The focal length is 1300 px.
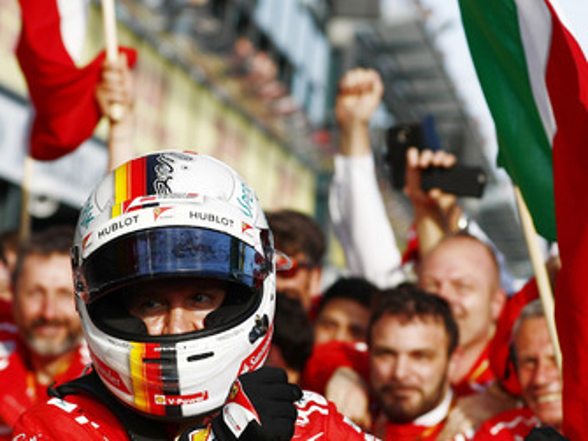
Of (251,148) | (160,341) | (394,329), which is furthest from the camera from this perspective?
(251,148)

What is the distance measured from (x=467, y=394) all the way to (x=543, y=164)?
1.32m

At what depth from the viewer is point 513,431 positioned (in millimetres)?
4086

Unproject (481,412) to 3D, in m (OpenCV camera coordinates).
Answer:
(0.65, 0.67, 4.49)

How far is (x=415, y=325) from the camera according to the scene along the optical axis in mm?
4424

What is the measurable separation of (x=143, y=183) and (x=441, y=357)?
1.98 metres

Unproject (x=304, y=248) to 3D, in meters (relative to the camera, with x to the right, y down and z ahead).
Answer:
(0.05, 0.13, 5.88)

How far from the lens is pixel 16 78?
15122 mm

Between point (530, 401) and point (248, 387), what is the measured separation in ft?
6.73

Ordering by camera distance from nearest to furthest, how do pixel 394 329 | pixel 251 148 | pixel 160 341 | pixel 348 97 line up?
pixel 160 341 → pixel 394 329 → pixel 348 97 → pixel 251 148

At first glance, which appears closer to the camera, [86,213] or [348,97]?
[86,213]

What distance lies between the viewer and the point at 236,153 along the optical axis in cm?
2495

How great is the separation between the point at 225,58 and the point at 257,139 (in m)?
3.41

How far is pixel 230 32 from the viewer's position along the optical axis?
24061mm

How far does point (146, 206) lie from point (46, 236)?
2082mm

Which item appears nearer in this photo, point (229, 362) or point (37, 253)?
point (229, 362)

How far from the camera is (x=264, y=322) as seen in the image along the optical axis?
2.71 metres

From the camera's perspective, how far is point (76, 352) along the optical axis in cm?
472

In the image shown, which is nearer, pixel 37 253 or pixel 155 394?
pixel 155 394

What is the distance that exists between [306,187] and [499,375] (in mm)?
27013

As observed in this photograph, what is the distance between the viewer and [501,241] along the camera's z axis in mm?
60811

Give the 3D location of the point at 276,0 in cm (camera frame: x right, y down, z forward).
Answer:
(-36, -476, 2865)

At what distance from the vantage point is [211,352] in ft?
8.54
